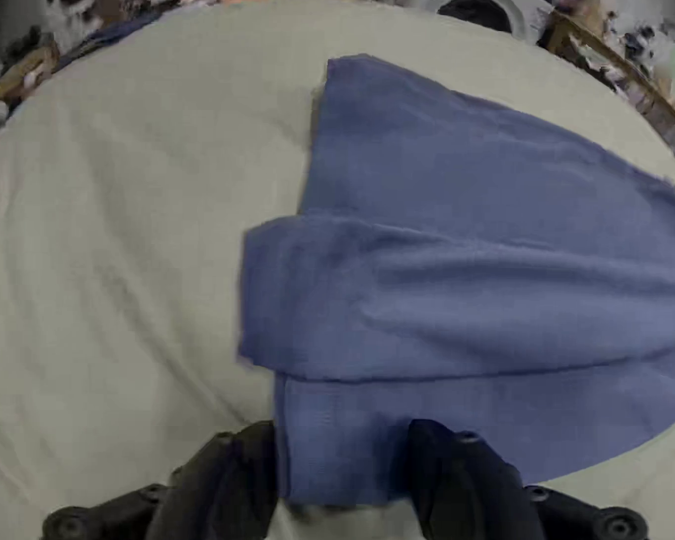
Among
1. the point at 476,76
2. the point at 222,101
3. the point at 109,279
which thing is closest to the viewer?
the point at 109,279

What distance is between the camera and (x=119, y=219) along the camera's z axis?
0.134m

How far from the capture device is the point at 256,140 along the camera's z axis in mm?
164

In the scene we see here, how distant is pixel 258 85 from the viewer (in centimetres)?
20.3

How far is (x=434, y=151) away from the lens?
17.7 centimetres

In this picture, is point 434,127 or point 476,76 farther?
point 476,76

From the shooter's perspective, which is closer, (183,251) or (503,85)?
(183,251)

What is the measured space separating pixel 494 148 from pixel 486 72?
0.648ft

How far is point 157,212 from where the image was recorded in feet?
0.447

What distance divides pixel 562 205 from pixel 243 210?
0.228 m

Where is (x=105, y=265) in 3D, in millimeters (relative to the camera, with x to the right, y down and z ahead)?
(-127, -6, 120)

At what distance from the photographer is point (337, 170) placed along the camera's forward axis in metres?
0.159

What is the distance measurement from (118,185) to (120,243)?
0.053 metres

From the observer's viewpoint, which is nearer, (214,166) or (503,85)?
(214,166)

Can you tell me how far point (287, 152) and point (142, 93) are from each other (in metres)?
0.214

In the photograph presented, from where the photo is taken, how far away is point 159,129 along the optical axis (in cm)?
17.4

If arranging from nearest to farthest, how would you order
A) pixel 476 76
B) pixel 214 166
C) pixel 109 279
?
pixel 109 279 < pixel 214 166 < pixel 476 76

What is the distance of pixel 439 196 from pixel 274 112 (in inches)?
5.03

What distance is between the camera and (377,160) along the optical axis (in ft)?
0.559

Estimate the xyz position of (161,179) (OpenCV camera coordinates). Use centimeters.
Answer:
(-10.8, -5.8, 14.8)

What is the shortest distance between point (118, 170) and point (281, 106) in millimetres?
127

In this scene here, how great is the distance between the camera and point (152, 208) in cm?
13.8

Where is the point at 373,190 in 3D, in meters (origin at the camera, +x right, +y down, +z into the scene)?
(0.020, -0.046, 0.159)
